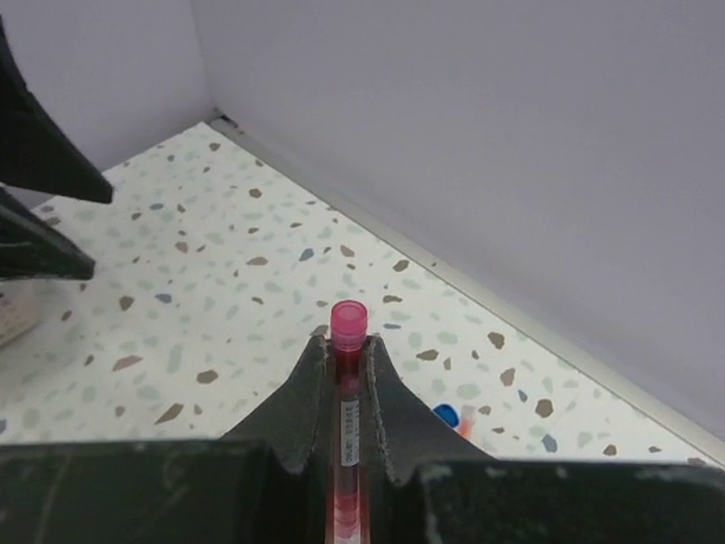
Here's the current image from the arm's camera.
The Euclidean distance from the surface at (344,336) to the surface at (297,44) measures 0.532 m.
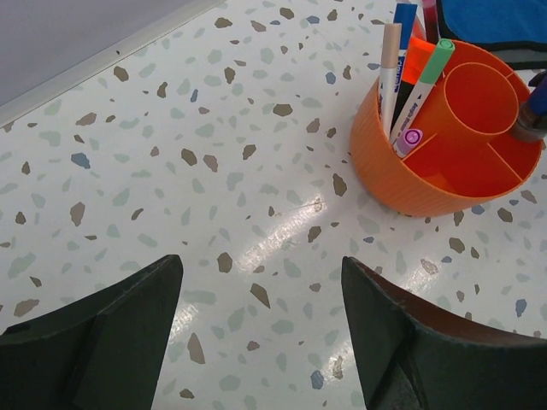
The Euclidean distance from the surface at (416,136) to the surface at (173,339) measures 0.267 m.
